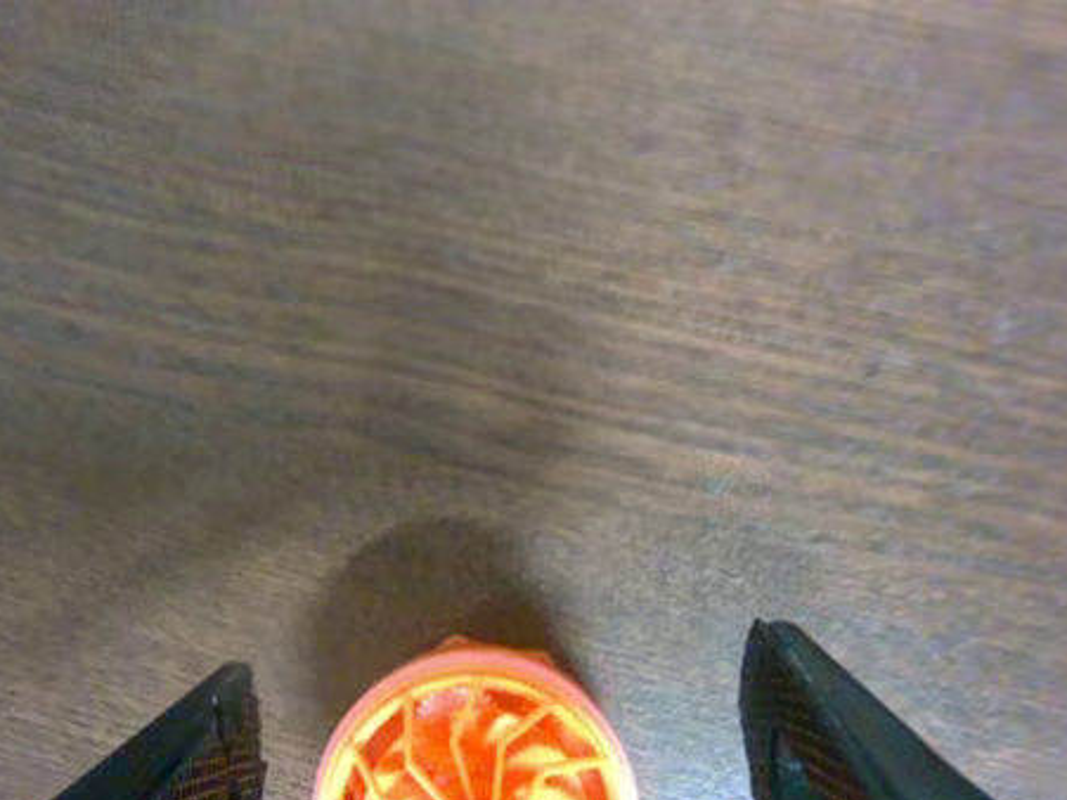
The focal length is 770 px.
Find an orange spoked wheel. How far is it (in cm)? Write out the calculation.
Pixel: (476, 765)
Endpoints: (330, 745), (618, 745)
Apparent size = 618 - 330 = 288 px
True size ≈ 4.6 cm
Depth = focal length × true size / apparent size = 770 × 4.6 / 288 = 12.3 cm
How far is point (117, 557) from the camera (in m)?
0.148
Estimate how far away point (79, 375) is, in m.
0.151
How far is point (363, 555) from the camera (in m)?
0.147
